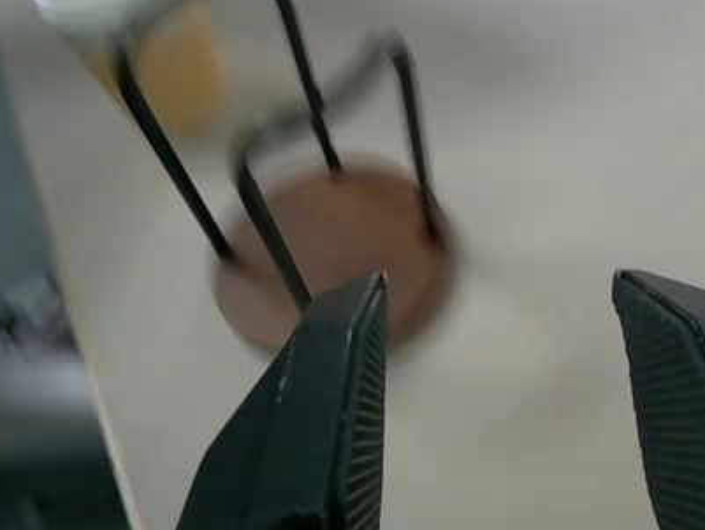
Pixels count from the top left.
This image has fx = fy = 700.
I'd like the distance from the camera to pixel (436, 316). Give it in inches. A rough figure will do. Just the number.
11
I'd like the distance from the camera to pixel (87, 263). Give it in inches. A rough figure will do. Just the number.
13
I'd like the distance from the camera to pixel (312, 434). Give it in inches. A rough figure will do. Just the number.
3
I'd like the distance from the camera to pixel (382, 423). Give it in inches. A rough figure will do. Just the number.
3
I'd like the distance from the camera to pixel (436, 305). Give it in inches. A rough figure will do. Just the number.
11
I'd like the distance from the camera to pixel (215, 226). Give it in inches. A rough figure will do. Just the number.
12
